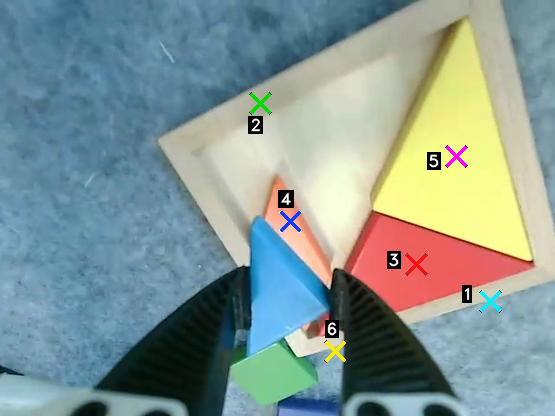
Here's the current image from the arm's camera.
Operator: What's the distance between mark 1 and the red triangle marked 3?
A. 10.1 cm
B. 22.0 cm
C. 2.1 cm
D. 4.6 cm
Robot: D
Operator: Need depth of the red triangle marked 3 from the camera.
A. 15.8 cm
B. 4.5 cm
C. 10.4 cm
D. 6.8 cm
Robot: A
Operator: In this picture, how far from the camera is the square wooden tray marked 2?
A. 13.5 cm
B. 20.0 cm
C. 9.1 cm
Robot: A
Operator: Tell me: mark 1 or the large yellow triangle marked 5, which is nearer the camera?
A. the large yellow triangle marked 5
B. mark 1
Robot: A
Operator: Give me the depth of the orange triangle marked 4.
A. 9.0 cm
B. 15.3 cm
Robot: B
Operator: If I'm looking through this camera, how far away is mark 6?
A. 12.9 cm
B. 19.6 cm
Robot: B
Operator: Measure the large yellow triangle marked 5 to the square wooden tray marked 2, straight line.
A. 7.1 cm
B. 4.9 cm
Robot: A
